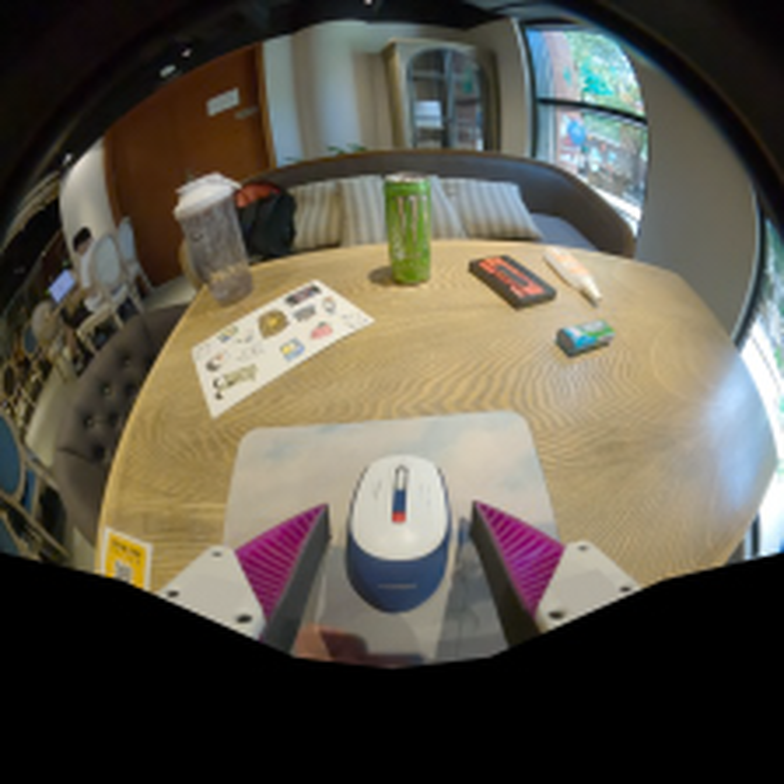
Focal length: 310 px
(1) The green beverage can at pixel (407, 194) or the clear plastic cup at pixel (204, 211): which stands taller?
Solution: The clear plastic cup
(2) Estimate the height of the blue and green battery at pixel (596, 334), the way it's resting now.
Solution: ~23 mm
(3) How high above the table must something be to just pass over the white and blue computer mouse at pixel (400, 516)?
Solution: ~45 mm
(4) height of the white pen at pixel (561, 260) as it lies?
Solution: ~24 mm
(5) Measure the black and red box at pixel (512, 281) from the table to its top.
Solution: ~17 mm
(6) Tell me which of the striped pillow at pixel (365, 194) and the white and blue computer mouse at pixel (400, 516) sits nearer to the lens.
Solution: The white and blue computer mouse
